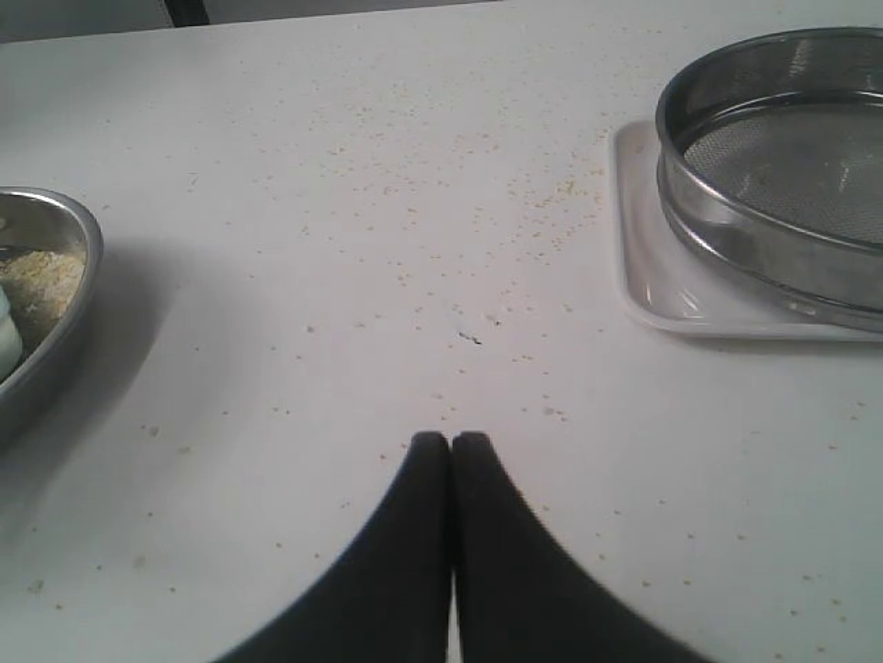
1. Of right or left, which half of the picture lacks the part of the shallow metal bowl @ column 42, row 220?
Right
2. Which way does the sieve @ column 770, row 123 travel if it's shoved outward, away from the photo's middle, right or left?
Right
